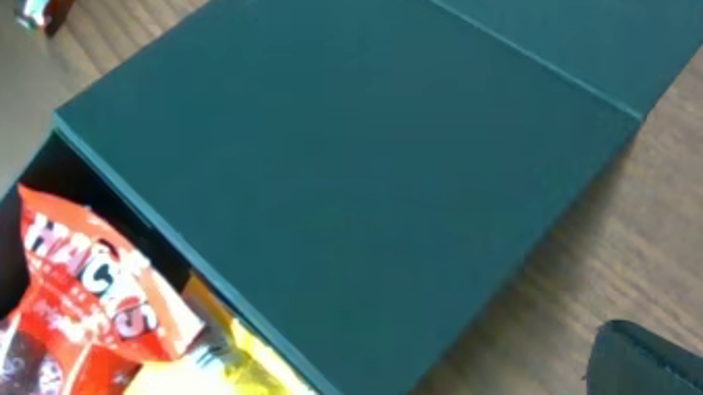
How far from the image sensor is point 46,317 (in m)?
0.319

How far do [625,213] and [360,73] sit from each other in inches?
5.19

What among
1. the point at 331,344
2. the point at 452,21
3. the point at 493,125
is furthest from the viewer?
the point at 452,21

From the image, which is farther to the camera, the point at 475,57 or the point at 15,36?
the point at 15,36

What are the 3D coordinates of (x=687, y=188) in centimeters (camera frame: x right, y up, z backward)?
(14.0, 0.5, -30.8)

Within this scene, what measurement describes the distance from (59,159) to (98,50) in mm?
117

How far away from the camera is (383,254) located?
280 millimetres

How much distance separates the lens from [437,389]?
32.1 centimetres

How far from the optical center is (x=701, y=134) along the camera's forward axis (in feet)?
1.017

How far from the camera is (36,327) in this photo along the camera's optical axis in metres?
0.320

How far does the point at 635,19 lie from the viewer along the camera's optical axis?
324 millimetres

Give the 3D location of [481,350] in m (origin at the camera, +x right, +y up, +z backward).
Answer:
(0.056, -0.067, -0.319)

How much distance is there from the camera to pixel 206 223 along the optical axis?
283 millimetres

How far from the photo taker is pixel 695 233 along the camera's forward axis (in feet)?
1.000

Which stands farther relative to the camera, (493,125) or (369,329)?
(493,125)

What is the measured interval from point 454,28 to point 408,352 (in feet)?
0.556

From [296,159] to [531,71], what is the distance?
12.2cm

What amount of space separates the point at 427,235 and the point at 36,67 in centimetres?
29.0

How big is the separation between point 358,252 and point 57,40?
0.268 meters

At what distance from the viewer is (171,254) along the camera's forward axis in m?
0.335

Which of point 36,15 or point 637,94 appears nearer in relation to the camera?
point 637,94

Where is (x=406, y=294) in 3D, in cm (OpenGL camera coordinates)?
(2.0, -3.7, -27.1)

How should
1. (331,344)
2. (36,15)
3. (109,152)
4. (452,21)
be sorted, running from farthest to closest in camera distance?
(36,15)
(452,21)
(109,152)
(331,344)
